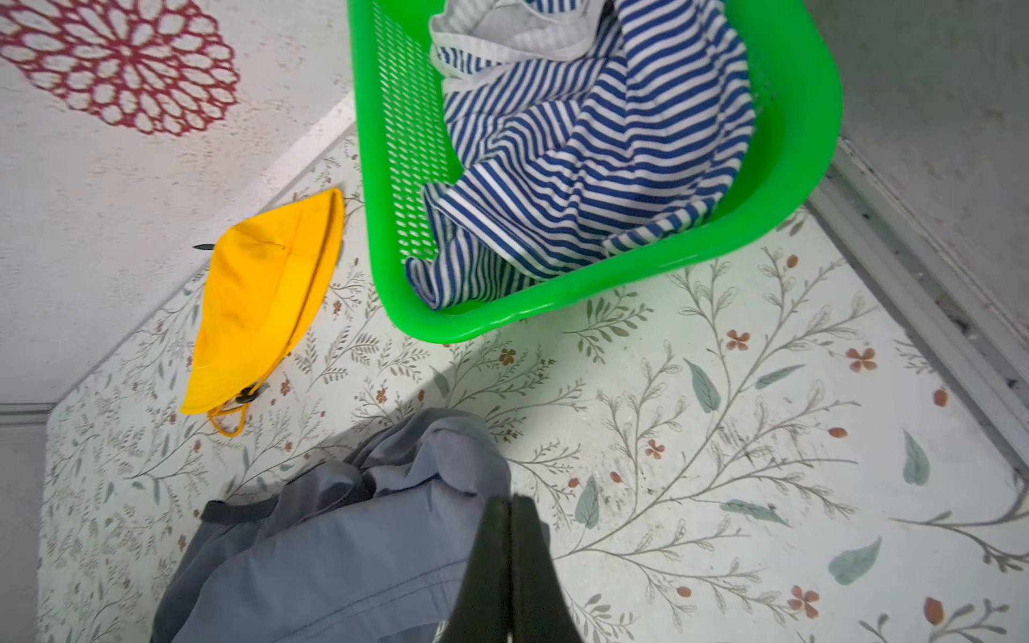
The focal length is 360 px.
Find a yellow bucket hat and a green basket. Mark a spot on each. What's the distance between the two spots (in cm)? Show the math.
Yellow bucket hat: pixel (276, 253), depth: about 42.7 cm
Green basket: pixel (409, 157), depth: about 29.8 cm
Difference across the image: about 20.1 cm
Depth difference = 42.7 - 29.8 = 12.9 cm
Total distance = sqrt(difference across the image^2 + depth difference^2) = sqrt(20.1^2 + 12.9^2) = 23.9 cm
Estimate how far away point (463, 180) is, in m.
0.259
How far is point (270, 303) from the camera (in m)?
0.429
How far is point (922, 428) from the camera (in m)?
0.196
